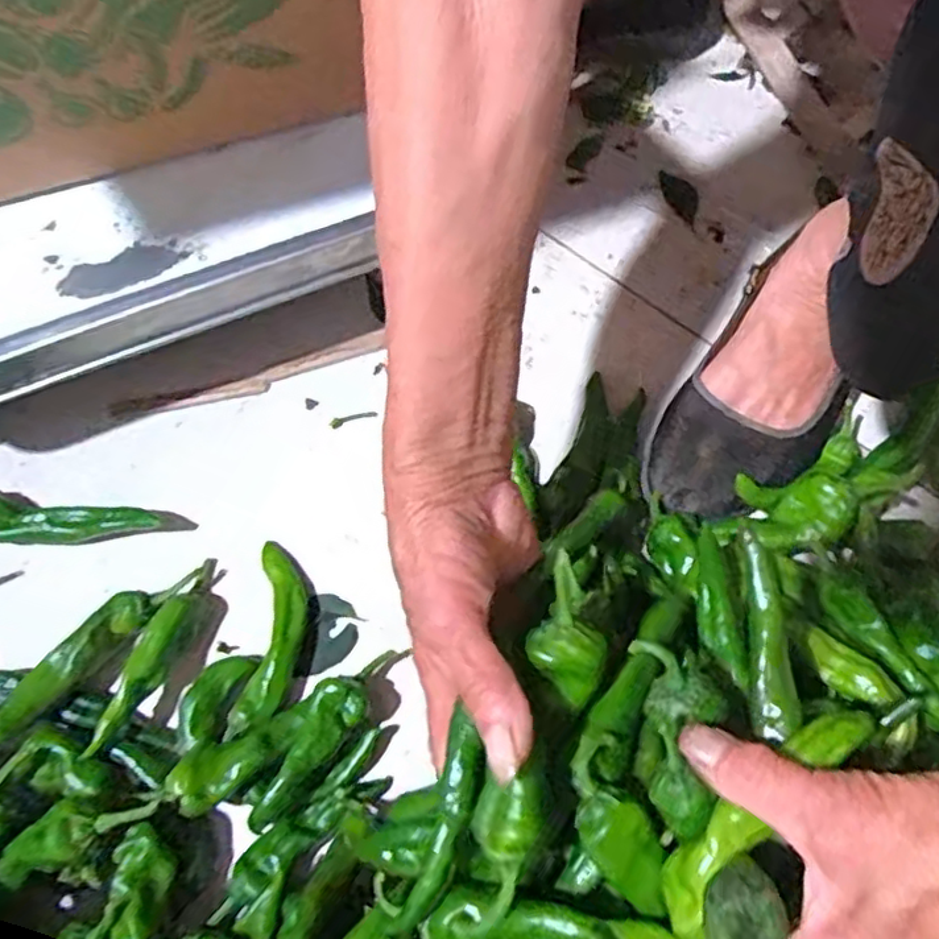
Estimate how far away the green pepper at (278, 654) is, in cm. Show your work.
Opposite edges: (274, 541), (233, 737)
Physical size ~ 11.2 cm
Apparent size = sqrt((274 - 233)**2 + (737 - 541)**2) = 200 px
Focal length ~ 770 px
Distance = focal length * physical size / apparent size = 770 * 11.2 / 200 = 43.1 cm
